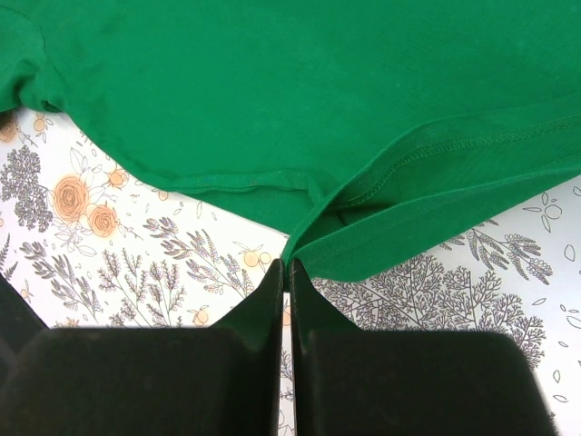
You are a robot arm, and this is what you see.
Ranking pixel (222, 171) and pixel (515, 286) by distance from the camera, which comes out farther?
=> Of pixel (222, 171) and pixel (515, 286), the more distant from the viewpoint is pixel (222, 171).
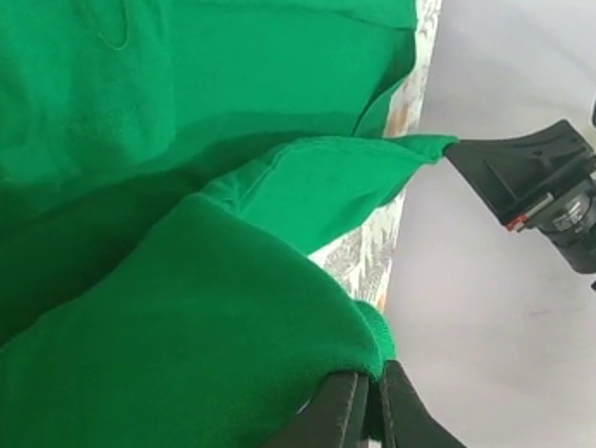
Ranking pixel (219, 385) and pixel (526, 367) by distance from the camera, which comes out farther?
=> Of pixel (219, 385) and pixel (526, 367), the more distant from the viewpoint is pixel (526, 367).
